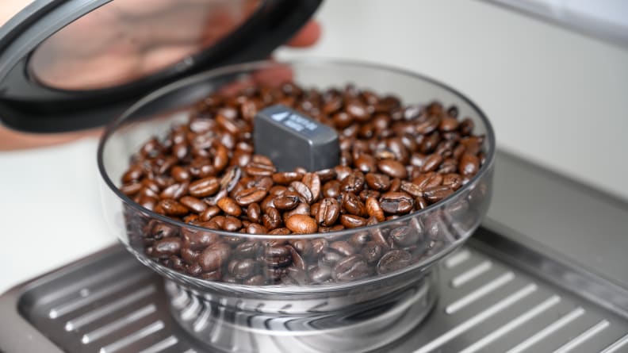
In this image, the depth of pixel <93, 223> is roughly 19.5 inches.
Seen from the camera, of pixel <299, 266> and pixel <509, 292> the further one is pixel <509, 292>.
The depth of pixel <346, 112> is 16.9 inches.
